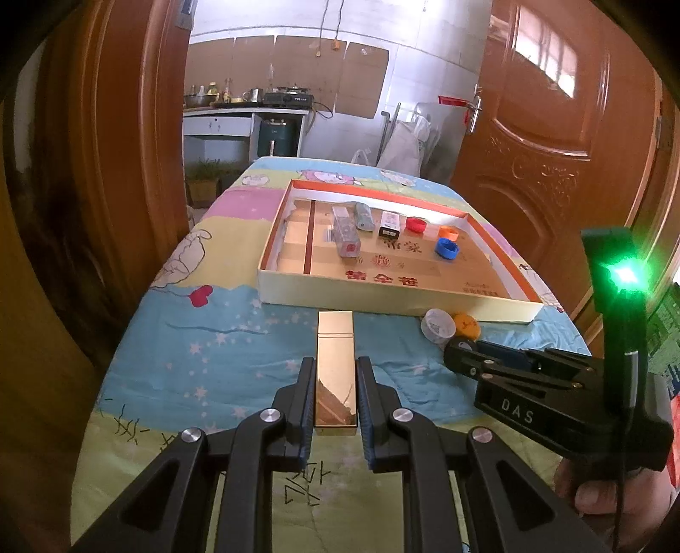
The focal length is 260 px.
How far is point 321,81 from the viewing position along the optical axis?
150.4 centimetres

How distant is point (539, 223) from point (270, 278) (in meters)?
0.772

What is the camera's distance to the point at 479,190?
0.852 meters

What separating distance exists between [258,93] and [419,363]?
2.152m

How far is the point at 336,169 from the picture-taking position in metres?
0.560

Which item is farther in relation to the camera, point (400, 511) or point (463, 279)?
point (463, 279)

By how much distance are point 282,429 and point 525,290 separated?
31.1 centimetres

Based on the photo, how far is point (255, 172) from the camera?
46.9 centimetres

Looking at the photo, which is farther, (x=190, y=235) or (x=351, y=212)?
(x=351, y=212)

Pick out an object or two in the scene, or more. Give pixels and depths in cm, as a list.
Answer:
- kitchen counter [246, 110]: 121.2 cm
- gold rectangular box [335, 361]: 11.6 cm
- shallow cardboard tray [381, 304]: 21.4 cm

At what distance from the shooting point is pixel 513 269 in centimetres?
28.4

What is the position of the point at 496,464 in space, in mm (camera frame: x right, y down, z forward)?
(45, 48, 53)

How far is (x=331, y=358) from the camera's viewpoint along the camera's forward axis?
0.117 m

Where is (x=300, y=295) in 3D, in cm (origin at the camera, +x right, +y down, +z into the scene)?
(-2.9, -0.1, 20.3)

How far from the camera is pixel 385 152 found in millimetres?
1500

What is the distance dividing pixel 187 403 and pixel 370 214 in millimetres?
307

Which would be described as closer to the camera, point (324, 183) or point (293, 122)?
point (324, 183)

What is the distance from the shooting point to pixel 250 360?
165mm
